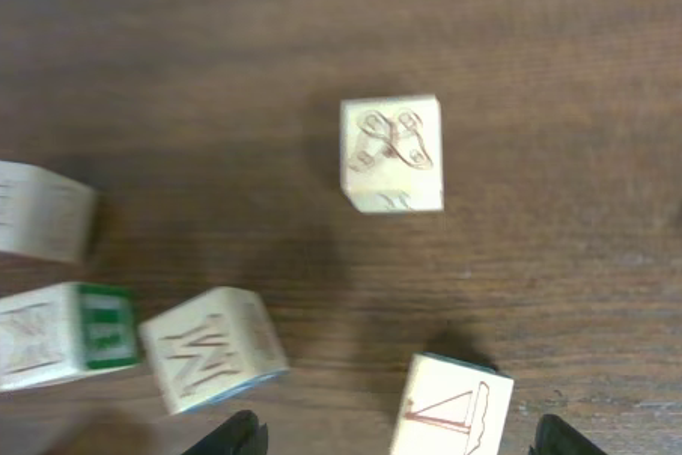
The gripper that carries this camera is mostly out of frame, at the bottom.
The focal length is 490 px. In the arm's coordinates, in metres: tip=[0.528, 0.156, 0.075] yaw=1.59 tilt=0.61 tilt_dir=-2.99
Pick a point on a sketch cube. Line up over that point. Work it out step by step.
Sketch cube: pixel (453, 416)
Where the gripper would land: (410, 408)
Error right in the image ≈ 0.013 m
Error up in the image ≈ -0.002 m
Image right, in the arm's axes = (cos(yaw), sin(yaw)) = (cos(1.59), sin(1.59)) = (-0.019, 1.000)
Image up, in the arm's axes = (-sin(yaw), cos(yaw)) = (-1.000, -0.019)
Move = error right × image right + error up × image up = 0.013 × (-0.019, 1.000) + (-0.002) × (-1.000, -0.019) = (0.002, 0.013) m
Target = tip + move = (0.528, 0.156) + (0.002, 0.013) = (0.530, 0.169) m
Distance to move = √(0.002² + 0.013²) = 0.013 m
Lined up before moving (within 0.02 m)? 0.013 < 0.02, so yes
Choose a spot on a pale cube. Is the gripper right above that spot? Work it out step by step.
Pale cube: pixel (392, 152)
Where the gripper would land: (410, 408)
Error right in the image ≈ -0.006 m
Error up in the image ≈ 0.078 m
Image right, in the arm's axes = (cos(yaw), sin(yaw)) = (cos(1.59), sin(1.59)) = (-0.019, 1.000)
Image up, in the arm's axes = (-sin(yaw), cos(yaw)) = (-1.000, -0.019)
Move = error right × image right + error up × image up = -0.006 × (-0.019, 1.000) + 0.078 × (-1.000, -0.019) = (-0.078, -0.007) m
Target = tip + move = (0.528, 0.156) + (-0.078, -0.007) = (0.450, 0.149) m
Distance to move = √((-0.078)² + (-0.007)²) = 0.078 m
Lined up (within 0.02 m)? 0.078 ≥ 0.02, so no
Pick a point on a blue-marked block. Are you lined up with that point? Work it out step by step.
Blue-marked block: pixel (213, 348)
Where the gripper would land: (410, 408)
Error right in the image ≈ -0.061 m
Error up in the image ≈ 0.016 m
Image right, in the arm's axes = (cos(yaw), sin(yaw)) = (cos(1.59), sin(1.59)) = (-0.019, 1.000)
Image up, in the arm's axes = (-sin(yaw), cos(yaw)) = (-1.000, -0.019)
Move = error right × image right + error up × image up = -0.061 × (-0.019, 1.000) + 0.016 × (-1.000, -0.019) = (-0.015, -0.061) m
Target = tip + move = (0.528, 0.156) + (-0.015, -0.061) = (0.513, 0.095) m
Distance to move = √((-0.015)² + (-0.061)²) = 0.063 m
Lined up (within 0.02 m)? 0.063 ≥ 0.02, so no
